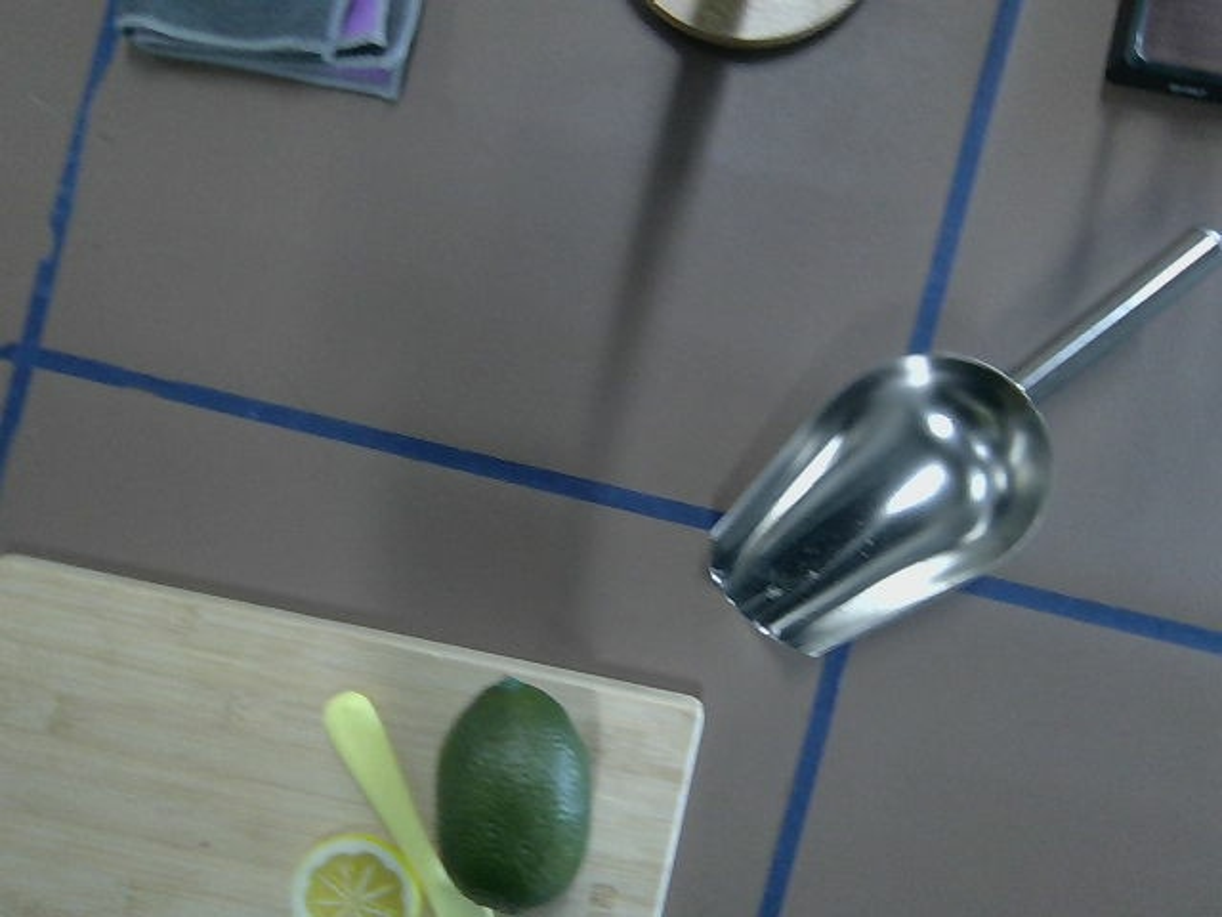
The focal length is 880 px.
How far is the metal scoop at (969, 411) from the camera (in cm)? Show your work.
Actual size ≈ 7.7 cm
Endpoints: (920, 354), (1045, 499)
Size in the image = √((1045 − 920)² + (499 − 354)²) = 191 px
Depth = focal length × actual size ÷ size in the image = 880 × 7.7 ÷ 191 = 35.5 cm
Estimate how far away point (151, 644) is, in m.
0.398
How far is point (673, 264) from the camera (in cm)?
40.6
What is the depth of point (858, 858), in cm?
40.4
